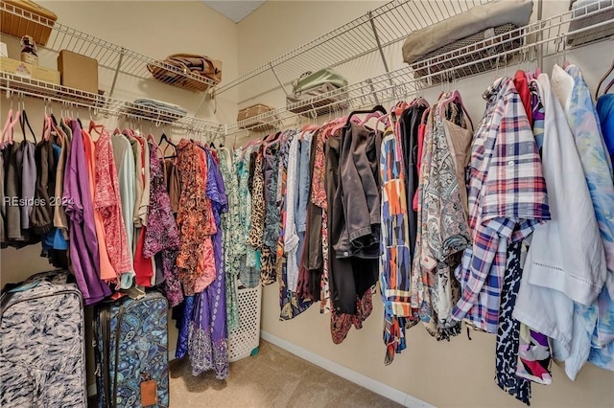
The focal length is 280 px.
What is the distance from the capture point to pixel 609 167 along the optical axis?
26.8 inches

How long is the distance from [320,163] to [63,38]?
1730 mm

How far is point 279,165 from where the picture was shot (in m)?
1.38

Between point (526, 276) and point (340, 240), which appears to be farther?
point (340, 240)

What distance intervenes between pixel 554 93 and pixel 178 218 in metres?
1.72

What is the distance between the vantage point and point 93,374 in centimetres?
165

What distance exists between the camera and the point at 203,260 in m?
1.64

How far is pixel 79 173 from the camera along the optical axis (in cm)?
127

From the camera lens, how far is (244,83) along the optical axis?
2418 millimetres

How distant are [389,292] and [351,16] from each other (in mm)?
1622

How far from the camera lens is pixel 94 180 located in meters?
1.33

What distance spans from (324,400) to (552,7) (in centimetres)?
217

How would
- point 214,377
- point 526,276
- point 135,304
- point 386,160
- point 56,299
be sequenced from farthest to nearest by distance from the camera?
point 214,377 > point 135,304 > point 56,299 > point 386,160 > point 526,276

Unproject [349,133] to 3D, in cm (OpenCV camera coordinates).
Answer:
(17, -27, 108)

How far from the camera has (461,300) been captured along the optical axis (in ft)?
2.71

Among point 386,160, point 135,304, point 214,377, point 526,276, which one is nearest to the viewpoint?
point 526,276

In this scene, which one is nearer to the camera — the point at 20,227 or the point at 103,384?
the point at 20,227

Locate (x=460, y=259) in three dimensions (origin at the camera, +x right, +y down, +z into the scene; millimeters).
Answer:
(503, 180, 910)

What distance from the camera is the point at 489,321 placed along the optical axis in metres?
0.79

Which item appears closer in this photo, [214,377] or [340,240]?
[340,240]

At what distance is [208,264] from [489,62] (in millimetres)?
1703

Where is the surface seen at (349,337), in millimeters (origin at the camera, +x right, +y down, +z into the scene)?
(272, 852, 1774)

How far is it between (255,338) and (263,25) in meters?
2.47
